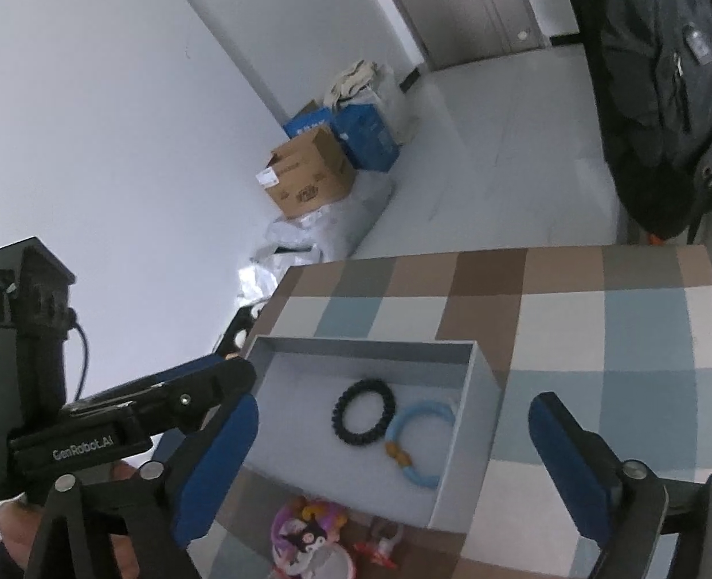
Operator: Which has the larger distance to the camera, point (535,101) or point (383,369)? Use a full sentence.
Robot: Seen from the camera, of point (535,101) and point (383,369) the further one is point (535,101).
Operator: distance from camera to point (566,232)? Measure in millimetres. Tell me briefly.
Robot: Measured from the camera, point (566,232) is 768 millimetres away.
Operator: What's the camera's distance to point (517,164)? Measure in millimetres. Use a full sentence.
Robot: As far as I can tell, point (517,164) is 1036 millimetres from the camera.
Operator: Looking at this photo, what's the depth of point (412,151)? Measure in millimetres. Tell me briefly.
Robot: The range from the camera to point (412,151) is 1438 millimetres.
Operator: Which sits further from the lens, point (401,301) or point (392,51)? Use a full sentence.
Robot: From the camera's viewpoint, the farther of point (392,51) and point (401,301) is point (392,51).
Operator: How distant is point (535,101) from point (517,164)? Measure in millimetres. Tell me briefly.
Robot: The estimated distance from point (535,101) to point (517,164) is 524 millimetres.
